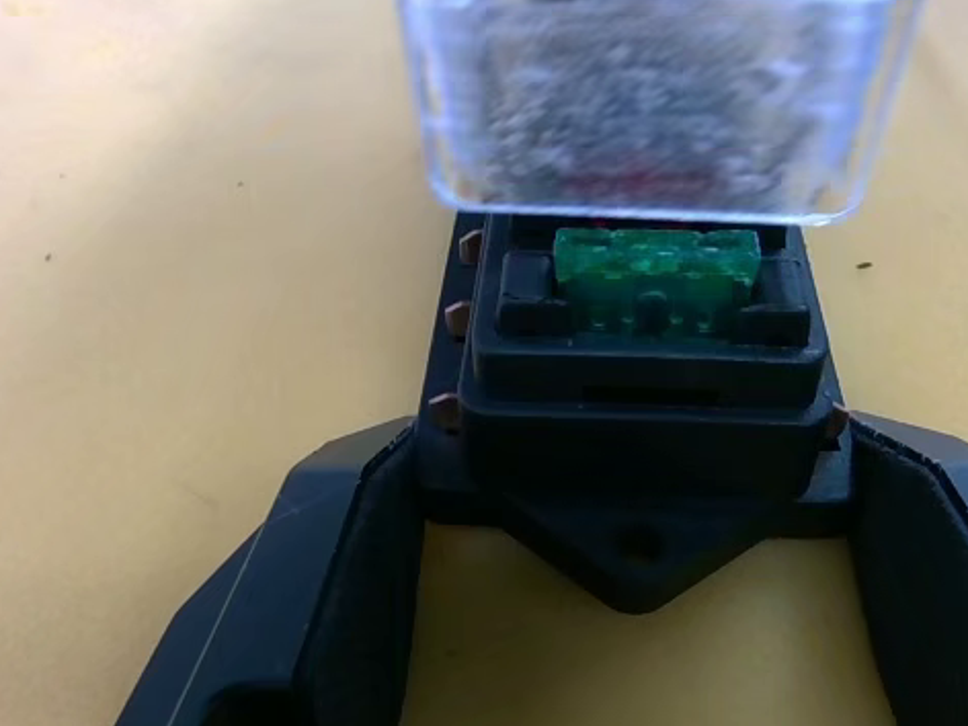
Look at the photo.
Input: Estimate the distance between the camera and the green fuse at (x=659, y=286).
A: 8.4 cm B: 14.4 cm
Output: A
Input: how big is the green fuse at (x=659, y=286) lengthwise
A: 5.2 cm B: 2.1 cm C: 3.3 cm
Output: B
